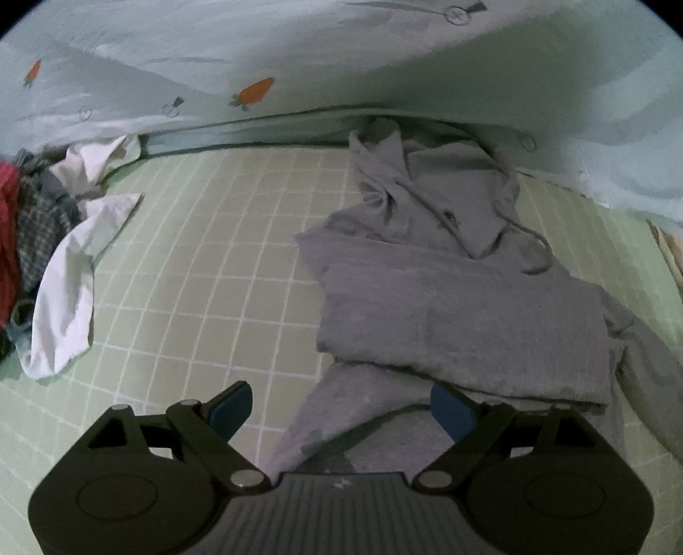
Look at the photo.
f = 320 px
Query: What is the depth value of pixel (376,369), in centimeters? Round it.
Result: 23
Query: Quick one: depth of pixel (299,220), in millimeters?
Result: 347
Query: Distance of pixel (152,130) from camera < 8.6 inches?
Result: no
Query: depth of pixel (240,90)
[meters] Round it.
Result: 0.34
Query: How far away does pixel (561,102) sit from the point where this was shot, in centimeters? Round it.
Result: 29
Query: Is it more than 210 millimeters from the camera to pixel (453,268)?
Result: yes
